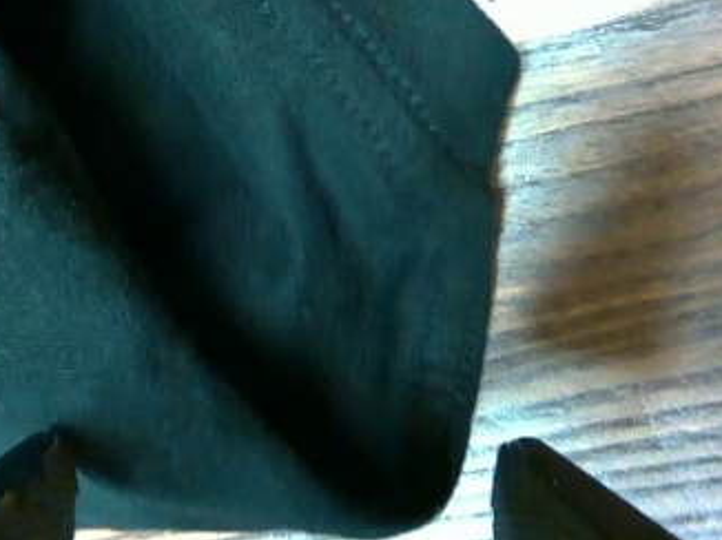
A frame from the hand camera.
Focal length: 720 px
Side of the black fabric at pixel x=45, y=91 with respect to the end effector: left or right?
=> left
Up or down, in the image from the gripper's camera, to point the fingers at the black fabric at pixel x=45, y=91?
=> up
Tool tip moves 3 in along its heading. Still short of the black fabric at pixel x=45, y=91 afterwards? (yes/no)
=> no
